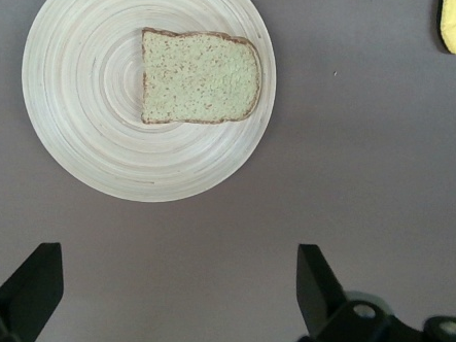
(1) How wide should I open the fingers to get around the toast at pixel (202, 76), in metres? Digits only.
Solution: 0.14
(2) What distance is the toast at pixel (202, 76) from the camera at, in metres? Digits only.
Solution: 0.48
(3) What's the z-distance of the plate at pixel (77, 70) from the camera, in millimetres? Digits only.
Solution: 486
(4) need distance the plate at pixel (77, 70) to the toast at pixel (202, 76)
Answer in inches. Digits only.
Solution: 6
